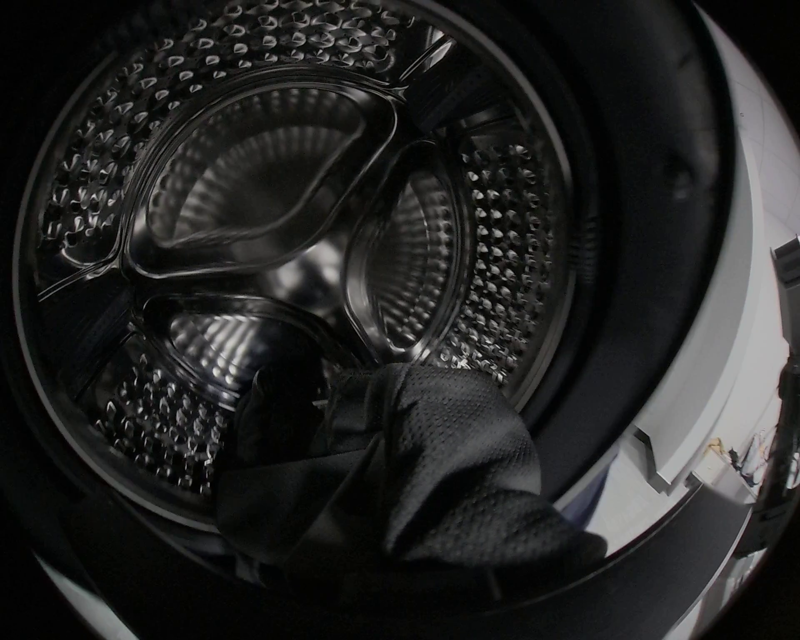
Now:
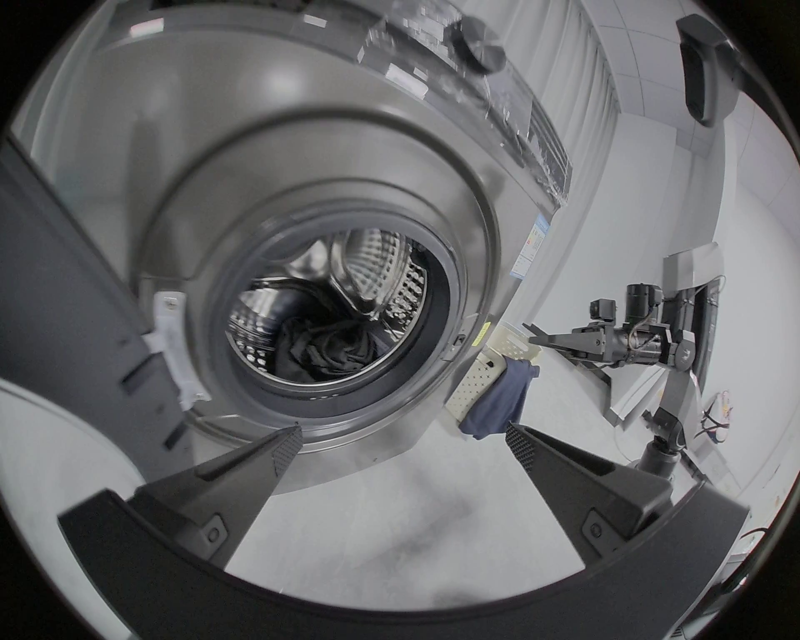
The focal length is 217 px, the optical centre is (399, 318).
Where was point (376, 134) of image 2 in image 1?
out of view
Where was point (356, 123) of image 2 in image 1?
out of view
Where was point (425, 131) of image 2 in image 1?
out of view
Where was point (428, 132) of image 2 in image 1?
out of view
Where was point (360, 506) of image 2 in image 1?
out of view
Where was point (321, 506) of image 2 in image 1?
out of view
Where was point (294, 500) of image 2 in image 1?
out of view
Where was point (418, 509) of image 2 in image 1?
out of view
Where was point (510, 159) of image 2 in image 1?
out of view
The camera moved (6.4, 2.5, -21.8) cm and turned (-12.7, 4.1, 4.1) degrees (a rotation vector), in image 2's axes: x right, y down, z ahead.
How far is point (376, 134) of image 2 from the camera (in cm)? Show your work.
Match in image 1: out of view, so can't triangulate
Depth by eye ≈ 13.4 cm
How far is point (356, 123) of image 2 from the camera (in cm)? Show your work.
Match in image 1: out of view, so can't triangulate
Depth by eye ≈ 12.1 cm
